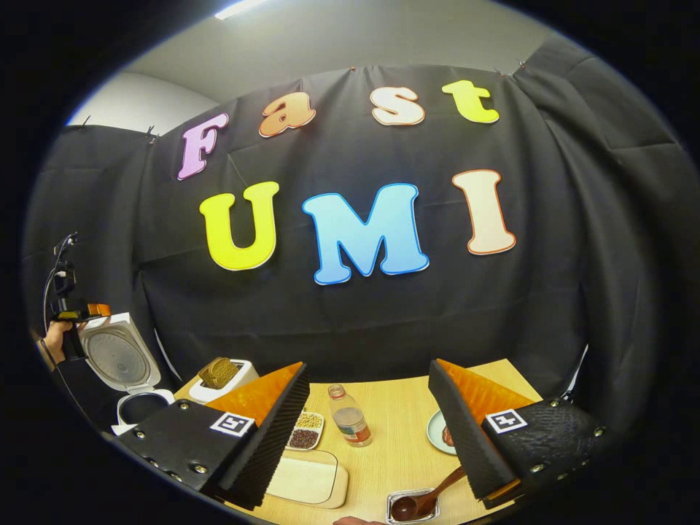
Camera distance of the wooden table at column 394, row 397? roughly 54.3 cm
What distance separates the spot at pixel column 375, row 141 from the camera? roughly 71.5 cm
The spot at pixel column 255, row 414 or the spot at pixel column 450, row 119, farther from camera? the spot at pixel column 450, row 119
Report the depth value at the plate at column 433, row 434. roughly 35.8 cm
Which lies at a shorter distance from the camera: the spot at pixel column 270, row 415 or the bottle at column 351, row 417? the spot at pixel column 270, row 415
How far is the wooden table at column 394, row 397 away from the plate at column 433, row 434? roughly 19.4 cm
